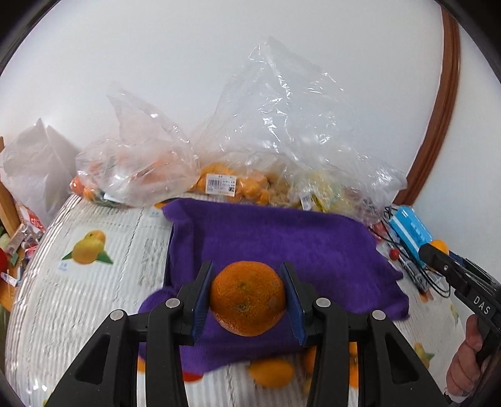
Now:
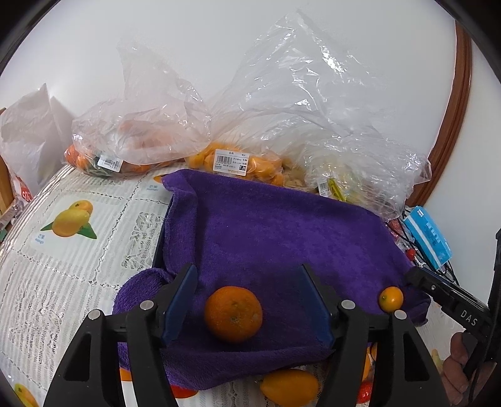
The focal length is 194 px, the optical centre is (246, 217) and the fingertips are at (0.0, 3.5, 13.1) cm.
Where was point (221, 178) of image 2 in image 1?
[212, 204]
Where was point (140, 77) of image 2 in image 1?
[131, 121]
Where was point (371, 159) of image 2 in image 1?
[346, 174]
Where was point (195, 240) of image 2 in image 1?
[194, 259]
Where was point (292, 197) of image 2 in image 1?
[276, 214]
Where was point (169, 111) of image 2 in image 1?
[161, 151]
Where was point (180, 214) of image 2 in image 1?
[180, 239]
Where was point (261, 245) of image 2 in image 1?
[249, 258]
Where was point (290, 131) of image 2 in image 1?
[269, 155]
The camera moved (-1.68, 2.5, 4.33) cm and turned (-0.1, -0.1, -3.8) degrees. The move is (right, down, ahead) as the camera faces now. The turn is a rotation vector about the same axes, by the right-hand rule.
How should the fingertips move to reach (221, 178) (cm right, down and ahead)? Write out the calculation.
Same point in image 1: (212, 204)
Lens distortion: small
With the camera's turn undone = (212, 204) rotated by (0.1, 0.1, 3.8) degrees = (213, 201)
Shift in y = 201 - 178 = 23 px
Pixels from centre = 201 - 217 = -16 px
Depth = (focal length · move down - pixels from centre · move ahead) / shift = (194 · 2.5 - (-16) · 4.33) / 23 = (485 - (-69.28)) / 23 = 554.28 / 23 = 24.1 cm
Right of the camera = (x - centre x) · depth / focal length = (221 - 246) · 24.1 / 194 = -3.1 cm
Down from the camera = (y - centre y) · depth / focal length = (178 - 217) · 24.1 / 194 = -4.8 cm
Offset = (right, down, depth) - fingertips = (-3.1, -4.8, 24.1) - (0.0, 3.5, 13.1) = (-3.1, -8.3, 11.0) cm
If I closed now, would that point be between the fingertips? no
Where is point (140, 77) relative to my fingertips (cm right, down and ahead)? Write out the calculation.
Same point in image 1: (131, 121)
Lens distortion: too large to triangulate
Depth ≈ 14.8 cm
Right of the camera ≈ -11.8 cm
Down from the camera ≈ -15.6 cm
Offset = (right, down, depth) - fingertips = (-11.8, -15.6, 14.8) - (0.0, 3.5, 13.1) = (-11.8, -19.1, 1.7) cm
If I closed now, would that point be between the fingertips? no
